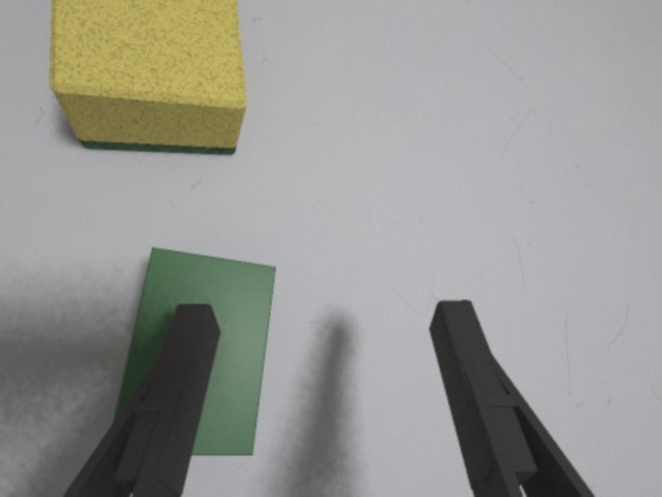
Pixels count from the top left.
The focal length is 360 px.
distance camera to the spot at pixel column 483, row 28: 0.256 m
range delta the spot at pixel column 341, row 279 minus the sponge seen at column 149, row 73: 0.050 m
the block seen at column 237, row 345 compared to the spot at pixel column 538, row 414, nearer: the block seen at column 237, row 345
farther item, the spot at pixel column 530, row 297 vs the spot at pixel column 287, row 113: the spot at pixel column 530, row 297
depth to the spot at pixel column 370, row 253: 0.180 m
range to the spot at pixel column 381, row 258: 0.181 m
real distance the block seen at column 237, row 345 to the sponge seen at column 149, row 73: 0.096 m
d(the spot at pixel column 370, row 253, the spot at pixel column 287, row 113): 0.081 m
